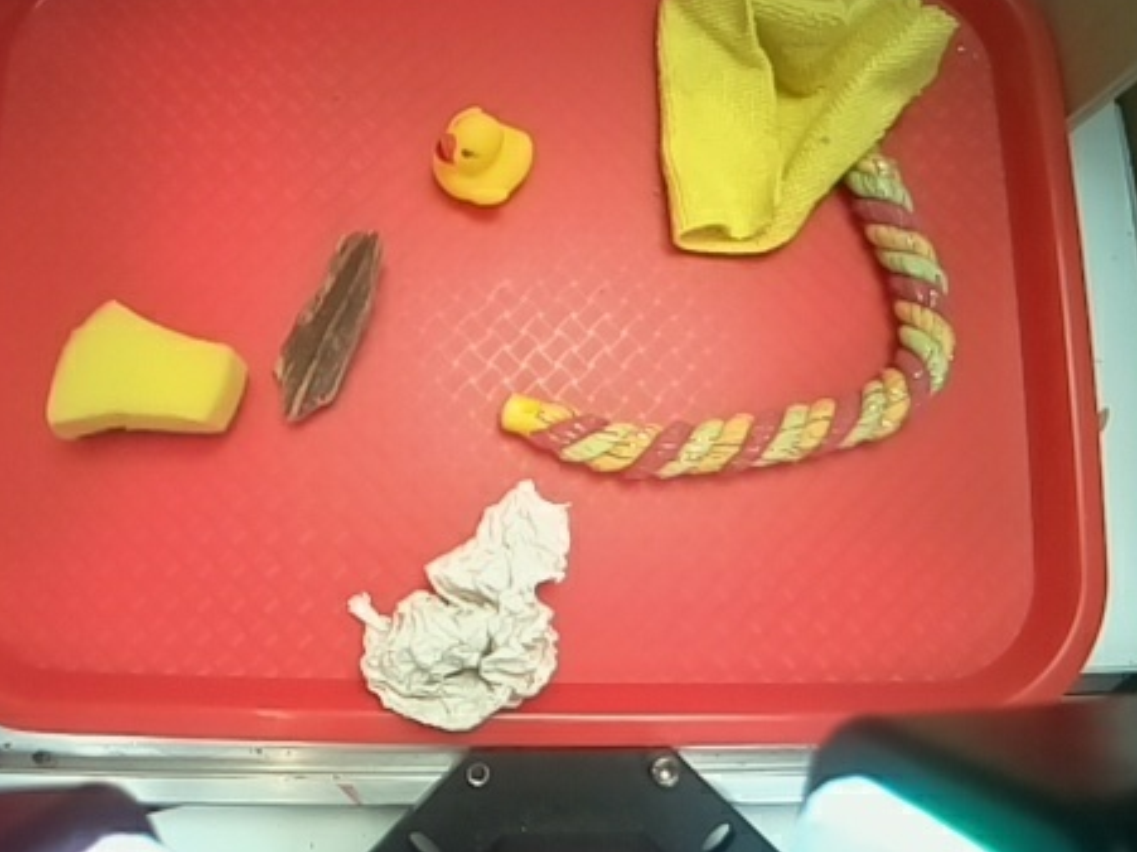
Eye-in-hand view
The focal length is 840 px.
- I need the width of the yellow duck. [millimeters] No need to be exact.
= 30
- For the log: distance between the yellow cloth at pixel (780, 64) and the red tray at pixel (187, 39), in millimeters? No need to be exact.
= 212
